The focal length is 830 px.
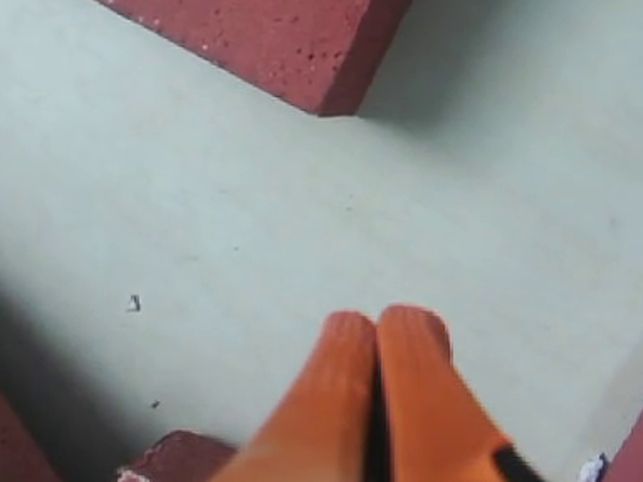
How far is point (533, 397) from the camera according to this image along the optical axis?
0.884 ft

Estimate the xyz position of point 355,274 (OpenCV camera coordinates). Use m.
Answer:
(0.011, 0.011, 0.280)

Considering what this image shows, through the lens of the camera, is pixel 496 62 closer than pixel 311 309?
Yes

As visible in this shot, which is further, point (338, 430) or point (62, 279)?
point (62, 279)

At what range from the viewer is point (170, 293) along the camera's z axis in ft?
0.986

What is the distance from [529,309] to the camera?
266 millimetres

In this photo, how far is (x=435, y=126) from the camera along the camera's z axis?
266 mm

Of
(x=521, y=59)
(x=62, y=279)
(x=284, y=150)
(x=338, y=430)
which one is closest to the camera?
(x=338, y=430)

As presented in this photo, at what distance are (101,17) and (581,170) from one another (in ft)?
0.569

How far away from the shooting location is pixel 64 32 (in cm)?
29.7

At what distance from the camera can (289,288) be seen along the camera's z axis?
288mm

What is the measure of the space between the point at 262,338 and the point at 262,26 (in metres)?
0.115

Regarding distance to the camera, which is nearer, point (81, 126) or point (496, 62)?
point (496, 62)

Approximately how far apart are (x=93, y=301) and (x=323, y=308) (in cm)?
8.6

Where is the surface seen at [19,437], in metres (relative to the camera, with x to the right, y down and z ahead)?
(-0.092, 0.059, 0.272)

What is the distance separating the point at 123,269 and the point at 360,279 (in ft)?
0.284

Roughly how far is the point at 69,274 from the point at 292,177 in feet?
0.301

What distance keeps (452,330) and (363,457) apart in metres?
0.192

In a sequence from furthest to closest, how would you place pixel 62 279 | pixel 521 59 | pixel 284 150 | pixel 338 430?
1. pixel 62 279
2. pixel 284 150
3. pixel 521 59
4. pixel 338 430

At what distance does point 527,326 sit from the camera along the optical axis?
0.875 feet

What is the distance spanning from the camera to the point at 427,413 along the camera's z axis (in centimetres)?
8.9

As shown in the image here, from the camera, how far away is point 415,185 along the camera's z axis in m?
0.270

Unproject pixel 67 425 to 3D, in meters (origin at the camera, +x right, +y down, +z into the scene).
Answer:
(-0.091, 0.066, 0.319)
